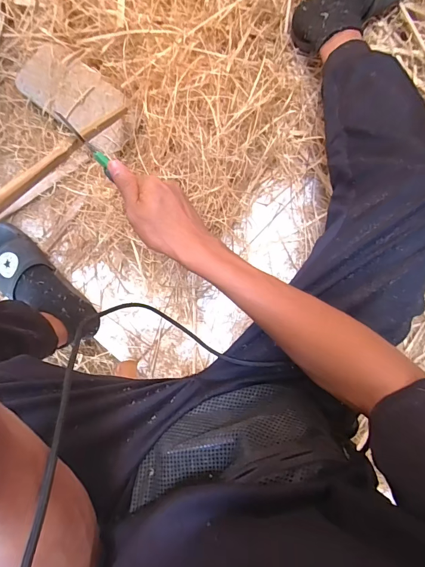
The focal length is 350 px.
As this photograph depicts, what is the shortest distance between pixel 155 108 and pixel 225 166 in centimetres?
16.6

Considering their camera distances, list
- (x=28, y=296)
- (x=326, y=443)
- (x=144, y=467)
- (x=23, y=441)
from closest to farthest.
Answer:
(x=23, y=441)
(x=326, y=443)
(x=144, y=467)
(x=28, y=296)

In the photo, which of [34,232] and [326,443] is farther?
[34,232]

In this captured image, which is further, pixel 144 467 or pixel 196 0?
pixel 196 0

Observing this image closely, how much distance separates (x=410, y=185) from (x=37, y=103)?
62.8cm

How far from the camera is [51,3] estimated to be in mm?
637

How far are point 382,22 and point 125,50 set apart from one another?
20.23 inches

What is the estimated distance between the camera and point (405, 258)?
0.397 metres

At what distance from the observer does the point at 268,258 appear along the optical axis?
739 millimetres

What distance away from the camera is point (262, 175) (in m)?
0.727

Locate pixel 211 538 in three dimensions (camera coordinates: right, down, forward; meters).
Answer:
(-0.001, 0.188, 0.259)

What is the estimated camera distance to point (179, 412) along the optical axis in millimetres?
379

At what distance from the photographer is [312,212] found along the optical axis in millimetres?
735

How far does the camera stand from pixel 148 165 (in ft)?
2.093

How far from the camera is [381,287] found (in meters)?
0.400

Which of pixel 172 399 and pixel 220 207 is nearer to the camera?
pixel 172 399

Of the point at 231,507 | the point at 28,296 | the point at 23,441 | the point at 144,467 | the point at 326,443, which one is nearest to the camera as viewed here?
the point at 23,441

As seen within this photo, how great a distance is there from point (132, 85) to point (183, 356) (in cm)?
52.1

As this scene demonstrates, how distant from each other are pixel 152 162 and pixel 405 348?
26.03 inches

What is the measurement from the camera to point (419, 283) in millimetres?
411

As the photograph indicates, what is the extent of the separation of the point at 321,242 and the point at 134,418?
1.076ft

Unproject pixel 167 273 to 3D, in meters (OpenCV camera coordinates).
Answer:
(-0.090, -0.021, 0.703)

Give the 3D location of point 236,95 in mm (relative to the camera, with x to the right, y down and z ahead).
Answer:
(44, -345, 641)
